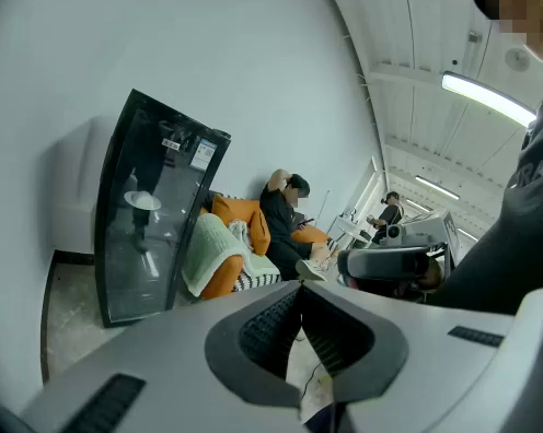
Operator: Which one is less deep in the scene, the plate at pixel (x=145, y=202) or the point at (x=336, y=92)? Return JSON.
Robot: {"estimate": "plate at pixel (x=145, y=202)"}
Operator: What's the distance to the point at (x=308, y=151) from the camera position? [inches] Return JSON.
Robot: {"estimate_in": 68.0}
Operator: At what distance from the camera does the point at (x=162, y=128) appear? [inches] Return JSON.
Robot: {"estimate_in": 17.2}
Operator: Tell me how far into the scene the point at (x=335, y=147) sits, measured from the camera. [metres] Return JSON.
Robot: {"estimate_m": 2.011}
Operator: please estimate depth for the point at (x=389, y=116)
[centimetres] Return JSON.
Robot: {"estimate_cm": 214.2}
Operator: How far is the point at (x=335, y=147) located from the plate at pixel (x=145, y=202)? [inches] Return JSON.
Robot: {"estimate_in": 85.7}
